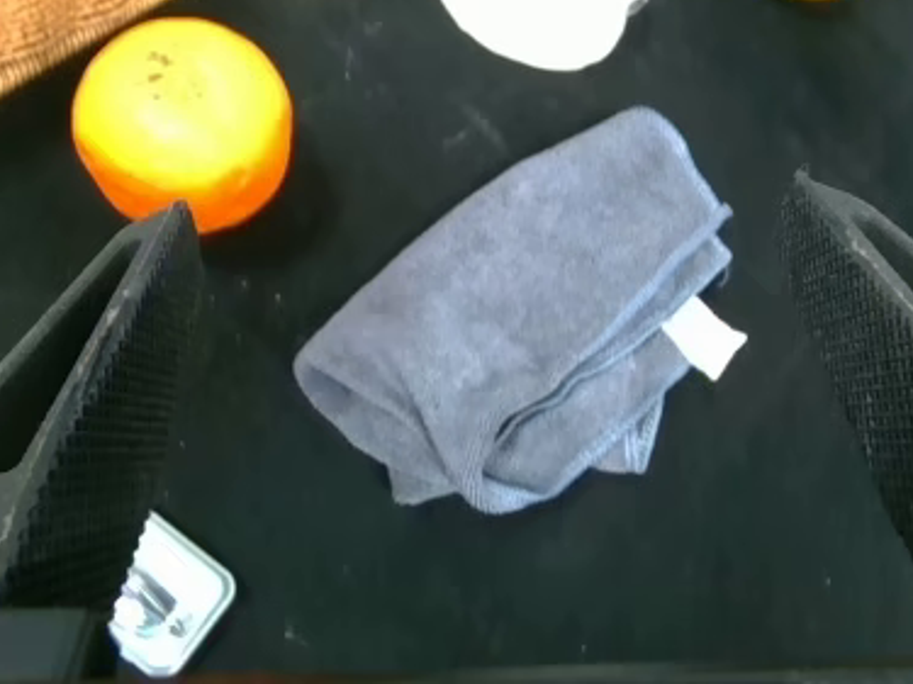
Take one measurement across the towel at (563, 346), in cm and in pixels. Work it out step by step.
Real size: about 11.8 cm
Opposite edges: (447, 214), (651, 446)
Size in the image = sqrt((651 - 447)^2 + (446 - 214)^2) = 309 px
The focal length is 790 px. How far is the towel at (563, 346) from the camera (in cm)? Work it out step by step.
Distance from the camera = focal length * real size / size in the image = 790 * 11.8 / 309 = 30.2 cm
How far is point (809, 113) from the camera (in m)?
0.411
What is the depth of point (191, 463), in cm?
26.1
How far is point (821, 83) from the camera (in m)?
0.422
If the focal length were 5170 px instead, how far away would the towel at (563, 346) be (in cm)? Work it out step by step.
Distance from the camera = focal length * real size / size in the image = 5170 * 11.8 / 309 = 197.4 cm
